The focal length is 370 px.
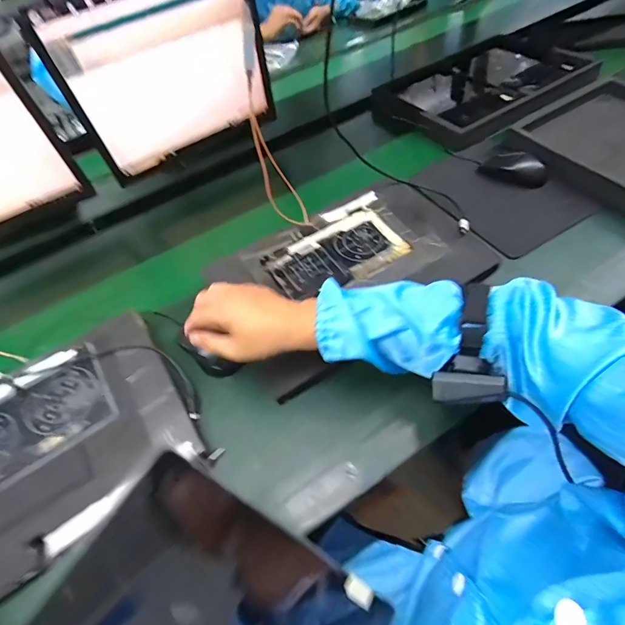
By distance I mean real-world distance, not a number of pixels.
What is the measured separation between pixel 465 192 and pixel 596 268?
10.09 inches

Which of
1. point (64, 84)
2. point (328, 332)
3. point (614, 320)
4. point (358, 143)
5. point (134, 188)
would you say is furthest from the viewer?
point (358, 143)

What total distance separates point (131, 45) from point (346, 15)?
101.6cm

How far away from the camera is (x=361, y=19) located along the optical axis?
126.0 centimetres

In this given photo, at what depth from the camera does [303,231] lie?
0.612 m

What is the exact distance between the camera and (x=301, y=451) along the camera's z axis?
44.8 cm

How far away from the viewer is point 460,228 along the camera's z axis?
580 millimetres

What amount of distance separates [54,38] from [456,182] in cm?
68.9

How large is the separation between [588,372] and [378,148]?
76.4cm

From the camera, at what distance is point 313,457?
1.452 feet

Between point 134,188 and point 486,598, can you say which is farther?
point 134,188

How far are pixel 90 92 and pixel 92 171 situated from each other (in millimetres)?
142

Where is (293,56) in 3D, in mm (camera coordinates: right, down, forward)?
(-60, -809, 1172)

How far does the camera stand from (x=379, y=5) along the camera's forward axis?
3.916 ft

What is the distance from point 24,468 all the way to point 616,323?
631 millimetres

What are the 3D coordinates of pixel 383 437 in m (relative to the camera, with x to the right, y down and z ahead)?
(0.082, 0.144, 0.430)

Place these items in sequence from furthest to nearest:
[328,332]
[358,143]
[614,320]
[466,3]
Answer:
[466,3], [358,143], [328,332], [614,320]

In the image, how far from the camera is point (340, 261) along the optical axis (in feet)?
1.905

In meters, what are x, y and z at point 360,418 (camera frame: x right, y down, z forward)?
(0.057, 0.127, 0.442)

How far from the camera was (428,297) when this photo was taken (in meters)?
0.391

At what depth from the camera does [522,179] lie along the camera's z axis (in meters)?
0.662

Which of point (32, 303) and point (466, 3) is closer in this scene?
point (32, 303)

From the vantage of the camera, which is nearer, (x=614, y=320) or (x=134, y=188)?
(x=614, y=320)
